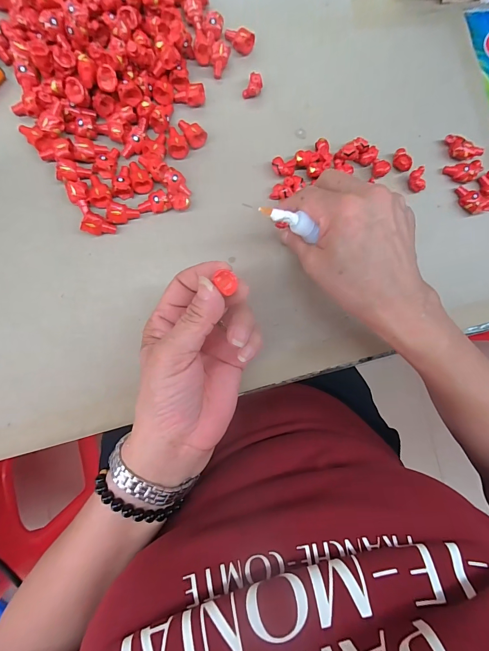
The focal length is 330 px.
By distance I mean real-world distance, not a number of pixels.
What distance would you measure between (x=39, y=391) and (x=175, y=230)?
170 mm

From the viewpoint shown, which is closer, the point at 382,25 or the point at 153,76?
the point at 153,76

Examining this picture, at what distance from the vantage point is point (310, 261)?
0.792 ft

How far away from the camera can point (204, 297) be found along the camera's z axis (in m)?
0.204

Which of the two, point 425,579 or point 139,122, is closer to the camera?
point 425,579

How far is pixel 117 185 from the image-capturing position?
260 millimetres

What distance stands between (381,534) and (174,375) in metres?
0.154

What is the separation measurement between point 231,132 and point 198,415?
0.245m

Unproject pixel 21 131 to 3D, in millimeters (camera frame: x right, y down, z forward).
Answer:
(-177, -153, 257)

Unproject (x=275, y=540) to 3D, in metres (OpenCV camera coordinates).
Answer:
(0.019, 0.129, 0.195)

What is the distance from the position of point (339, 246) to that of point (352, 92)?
0.198m

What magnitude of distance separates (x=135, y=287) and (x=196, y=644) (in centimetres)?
23.0

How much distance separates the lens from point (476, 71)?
1.094 ft

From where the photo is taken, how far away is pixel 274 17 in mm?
300

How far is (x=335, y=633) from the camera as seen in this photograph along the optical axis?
15.9cm

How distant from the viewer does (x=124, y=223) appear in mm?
270

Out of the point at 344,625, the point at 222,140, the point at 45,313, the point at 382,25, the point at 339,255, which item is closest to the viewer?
the point at 344,625

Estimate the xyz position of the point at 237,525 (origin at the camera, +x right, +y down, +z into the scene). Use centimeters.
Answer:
(-0.5, 12.7, 20.7)

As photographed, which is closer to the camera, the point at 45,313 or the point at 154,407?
the point at 154,407

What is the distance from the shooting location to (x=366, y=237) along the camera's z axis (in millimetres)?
213

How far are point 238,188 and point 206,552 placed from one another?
0.275m

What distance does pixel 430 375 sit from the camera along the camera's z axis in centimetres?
24.7

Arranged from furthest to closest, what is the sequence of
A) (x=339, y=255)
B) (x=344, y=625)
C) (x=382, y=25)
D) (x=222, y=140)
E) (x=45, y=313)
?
(x=382, y=25) > (x=222, y=140) > (x=45, y=313) > (x=339, y=255) > (x=344, y=625)
